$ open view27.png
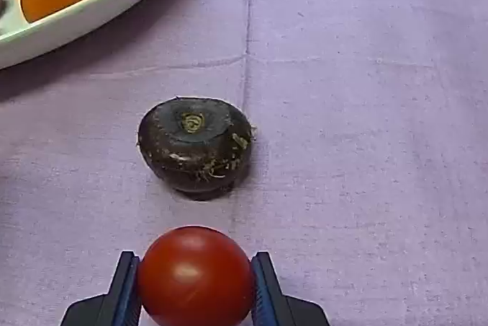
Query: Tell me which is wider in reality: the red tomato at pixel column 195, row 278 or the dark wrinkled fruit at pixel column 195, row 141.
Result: The dark wrinkled fruit.
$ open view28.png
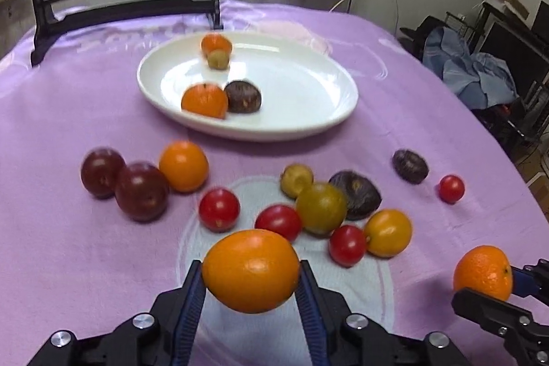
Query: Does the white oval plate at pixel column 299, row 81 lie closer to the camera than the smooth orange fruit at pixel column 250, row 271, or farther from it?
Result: Farther.
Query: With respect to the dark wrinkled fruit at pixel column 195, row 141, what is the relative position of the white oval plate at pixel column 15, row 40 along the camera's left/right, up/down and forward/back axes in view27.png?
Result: Left 84 millimetres, up 48 millimetres, forward 34 millimetres.
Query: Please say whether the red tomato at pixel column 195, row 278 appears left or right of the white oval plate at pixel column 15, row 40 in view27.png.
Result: Right.
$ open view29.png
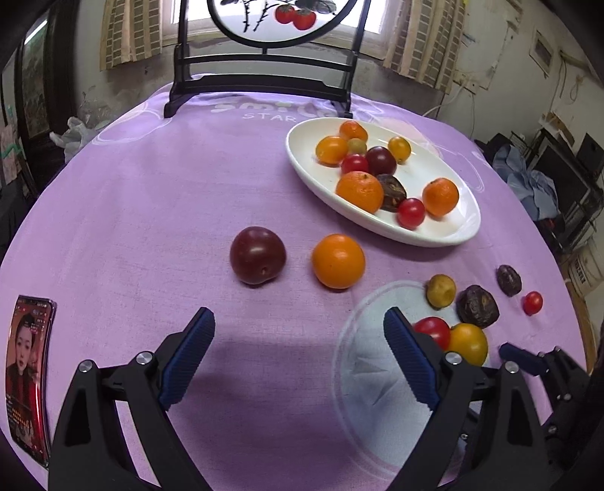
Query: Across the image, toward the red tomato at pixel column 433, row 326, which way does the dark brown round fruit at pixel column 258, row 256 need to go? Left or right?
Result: Right.
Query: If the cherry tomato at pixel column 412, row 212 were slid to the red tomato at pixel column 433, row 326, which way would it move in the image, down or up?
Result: Down.
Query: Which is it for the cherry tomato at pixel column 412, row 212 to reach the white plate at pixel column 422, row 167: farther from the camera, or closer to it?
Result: Farther.
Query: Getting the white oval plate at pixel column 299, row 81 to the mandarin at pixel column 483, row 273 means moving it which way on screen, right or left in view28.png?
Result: Right.
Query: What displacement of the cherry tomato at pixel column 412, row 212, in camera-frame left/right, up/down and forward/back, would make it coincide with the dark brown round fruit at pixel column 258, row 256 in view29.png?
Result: Left 130 millimetres, down 39 millimetres, back 53 millimetres.
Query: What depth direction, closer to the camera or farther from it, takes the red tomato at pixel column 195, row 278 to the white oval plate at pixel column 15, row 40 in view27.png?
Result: Farther.
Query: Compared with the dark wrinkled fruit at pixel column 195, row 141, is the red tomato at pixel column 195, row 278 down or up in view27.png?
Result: Down.
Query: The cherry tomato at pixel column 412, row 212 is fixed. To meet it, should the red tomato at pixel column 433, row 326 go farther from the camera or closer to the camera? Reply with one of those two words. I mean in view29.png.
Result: Farther.
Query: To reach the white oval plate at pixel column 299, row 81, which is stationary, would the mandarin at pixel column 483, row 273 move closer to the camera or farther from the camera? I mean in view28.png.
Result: Farther.
